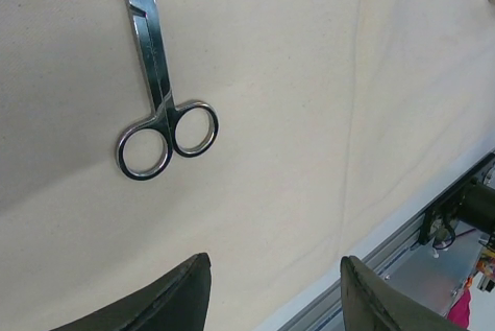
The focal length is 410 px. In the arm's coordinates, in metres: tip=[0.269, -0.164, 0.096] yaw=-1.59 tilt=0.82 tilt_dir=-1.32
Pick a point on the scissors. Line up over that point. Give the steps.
Scissors: at (166, 116)
Going straight down, the gripper lands at: (159, 175)
Error right in the image ≈ 0.008 m
Error up in the image ≈ 0.027 m
Image right, in the arm's axes = (cos(yaw), sin(yaw)) = (cos(-1.59), sin(-1.59)) = (-0.019, -1.000)
Image up, in the arm's axes = (-sin(yaw), cos(yaw)) = (1.000, -0.019)
Move = error right × image right + error up × image up = 0.008 × (-0.019, -1.000) + 0.027 × (1.000, -0.019) = (0.027, -0.009) m
Target = tip + move = (0.269, -0.164) + (0.027, -0.009) = (0.296, -0.173) m
Length of the move = √(0.027² + (-0.009)²) = 0.028 m
Lined up before the move (within 0.02 m)? 0.028 ≥ 0.02, so no
